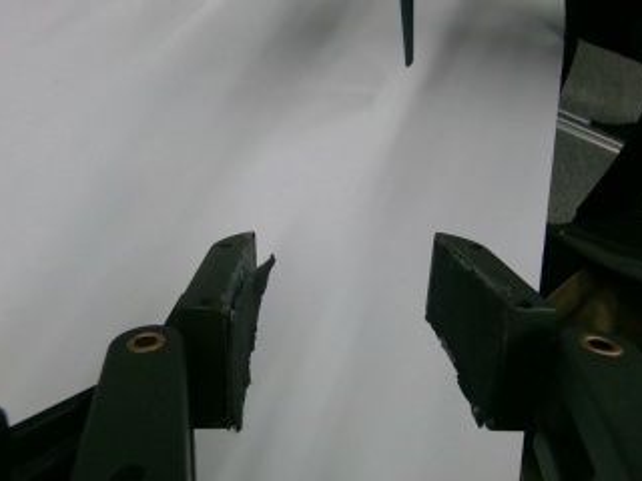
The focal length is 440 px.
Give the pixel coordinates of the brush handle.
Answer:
(406, 31)

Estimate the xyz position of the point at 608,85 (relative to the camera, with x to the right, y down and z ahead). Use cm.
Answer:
(93.5, -50.6, 143.4)

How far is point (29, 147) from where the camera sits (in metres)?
0.222

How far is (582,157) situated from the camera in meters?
1.248

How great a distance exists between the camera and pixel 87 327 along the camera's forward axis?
18.5 cm

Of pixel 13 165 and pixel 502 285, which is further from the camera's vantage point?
pixel 13 165

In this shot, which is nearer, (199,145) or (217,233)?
(217,233)

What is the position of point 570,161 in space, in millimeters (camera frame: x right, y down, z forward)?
(696, -221, 1230)

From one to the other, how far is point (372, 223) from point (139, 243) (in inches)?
4.75

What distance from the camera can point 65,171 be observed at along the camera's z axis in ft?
0.719

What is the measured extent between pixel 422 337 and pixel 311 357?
56 mm

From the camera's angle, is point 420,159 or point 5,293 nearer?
point 5,293

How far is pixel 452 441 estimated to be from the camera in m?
0.193

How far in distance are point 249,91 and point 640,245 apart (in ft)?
1.154

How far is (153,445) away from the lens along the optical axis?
0.162 ft

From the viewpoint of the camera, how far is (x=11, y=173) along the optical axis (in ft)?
0.699

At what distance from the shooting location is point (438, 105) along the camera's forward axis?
298mm

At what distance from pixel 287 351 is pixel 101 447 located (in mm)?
151
